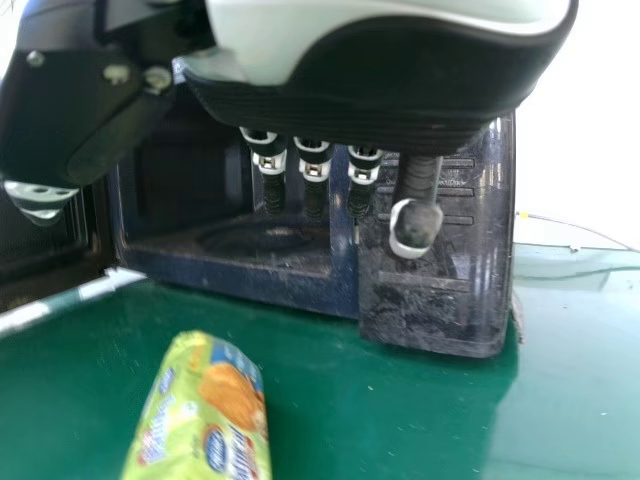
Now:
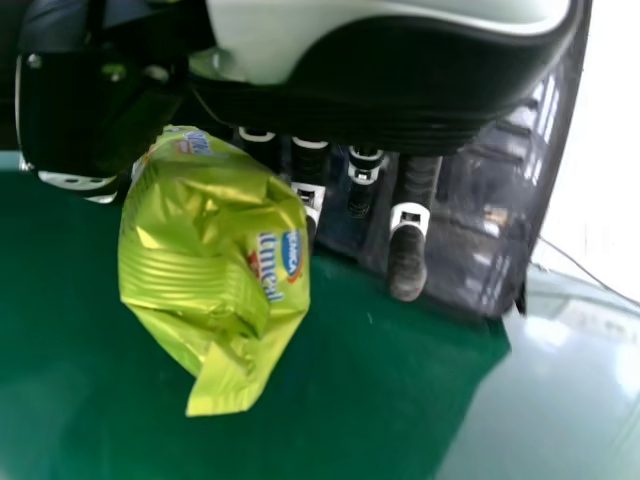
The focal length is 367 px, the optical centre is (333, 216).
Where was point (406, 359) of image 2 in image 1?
[395, 421]
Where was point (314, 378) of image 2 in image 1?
[316, 454]
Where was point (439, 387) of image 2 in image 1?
[419, 443]
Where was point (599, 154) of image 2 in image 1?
[601, 120]
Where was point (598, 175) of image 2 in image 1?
[606, 141]
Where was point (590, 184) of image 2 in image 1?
[601, 152]
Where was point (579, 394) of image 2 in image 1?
[563, 420]
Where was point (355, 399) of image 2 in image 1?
[345, 466]
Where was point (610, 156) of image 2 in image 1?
[613, 118]
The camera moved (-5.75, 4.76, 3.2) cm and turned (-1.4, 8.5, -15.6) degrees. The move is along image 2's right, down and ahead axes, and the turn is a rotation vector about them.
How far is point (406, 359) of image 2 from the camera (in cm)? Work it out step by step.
Same point in image 1: (395, 421)
Lens distortion: too large to triangulate
Depth ≈ 15.7 cm
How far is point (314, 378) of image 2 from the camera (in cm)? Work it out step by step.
Same point in image 1: (316, 454)
Lens distortion: too large to triangulate
Depth ≈ 12.8 cm
